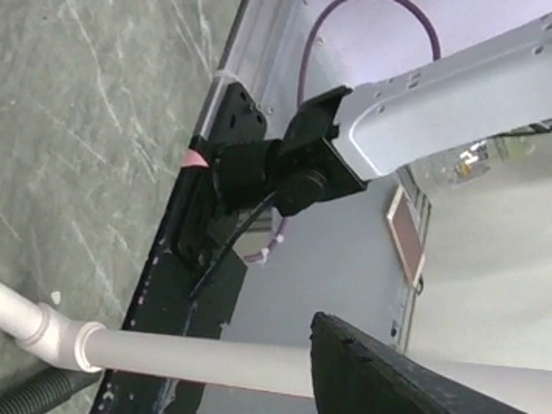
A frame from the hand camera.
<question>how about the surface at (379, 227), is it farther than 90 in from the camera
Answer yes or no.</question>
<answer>no</answer>
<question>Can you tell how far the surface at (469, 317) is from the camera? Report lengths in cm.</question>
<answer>157.9 cm</answer>
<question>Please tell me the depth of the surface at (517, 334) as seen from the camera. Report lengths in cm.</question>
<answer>160.2 cm</answer>
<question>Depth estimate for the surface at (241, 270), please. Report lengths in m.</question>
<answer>0.673 m</answer>
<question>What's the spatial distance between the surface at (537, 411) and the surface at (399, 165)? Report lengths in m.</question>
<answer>0.285 m</answer>
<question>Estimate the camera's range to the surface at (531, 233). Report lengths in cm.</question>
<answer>136.1 cm</answer>
